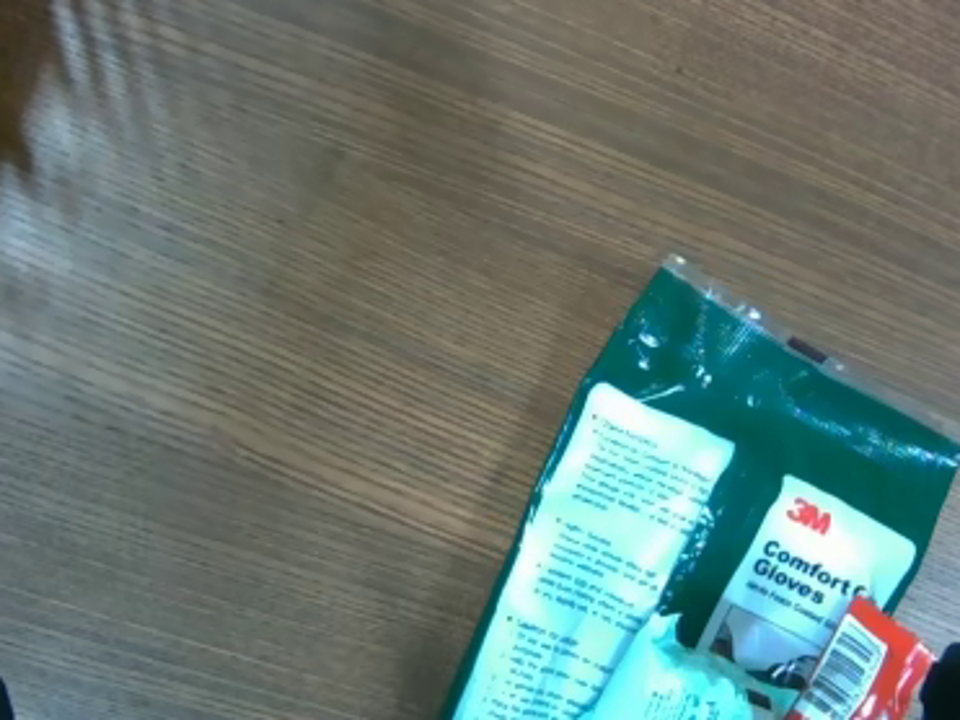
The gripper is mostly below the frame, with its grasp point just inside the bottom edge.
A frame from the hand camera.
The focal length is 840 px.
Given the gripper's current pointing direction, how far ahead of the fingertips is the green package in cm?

roughly 16.0 centimeters

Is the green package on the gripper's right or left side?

right

